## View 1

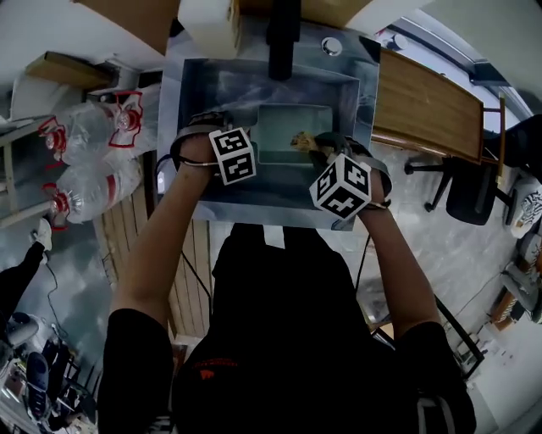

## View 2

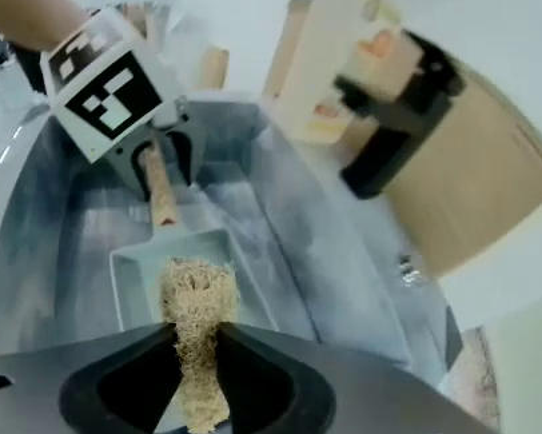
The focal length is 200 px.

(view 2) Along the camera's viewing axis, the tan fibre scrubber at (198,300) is 92 mm out.
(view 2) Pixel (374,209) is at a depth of 268 mm.
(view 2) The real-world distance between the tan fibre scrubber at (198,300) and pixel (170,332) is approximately 21 mm.
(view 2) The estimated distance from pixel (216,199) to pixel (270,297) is 187 mm.
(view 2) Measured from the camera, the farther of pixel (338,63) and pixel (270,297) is pixel (270,297).
